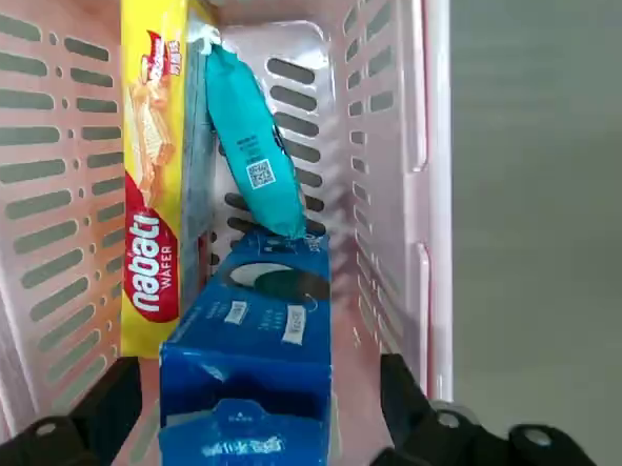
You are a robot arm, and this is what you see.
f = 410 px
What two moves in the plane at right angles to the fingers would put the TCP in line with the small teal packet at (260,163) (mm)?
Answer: Left: 8 mm, up: 75 mm.
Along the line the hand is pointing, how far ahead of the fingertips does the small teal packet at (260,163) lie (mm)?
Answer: 103 mm.
